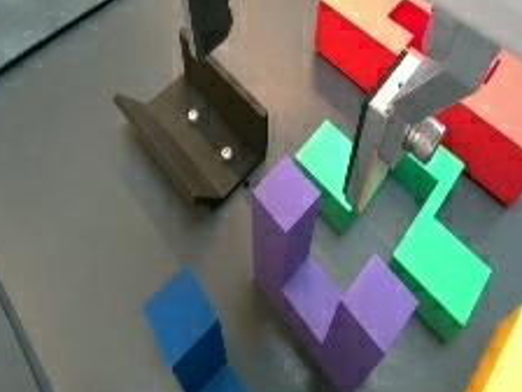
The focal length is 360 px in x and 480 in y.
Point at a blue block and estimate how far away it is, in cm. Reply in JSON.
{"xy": [182, 318], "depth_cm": 18.8}
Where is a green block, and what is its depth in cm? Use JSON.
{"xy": [325, 157], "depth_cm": 31.9}
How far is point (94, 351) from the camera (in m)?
0.280
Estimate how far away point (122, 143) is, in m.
0.365
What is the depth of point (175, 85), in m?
0.389
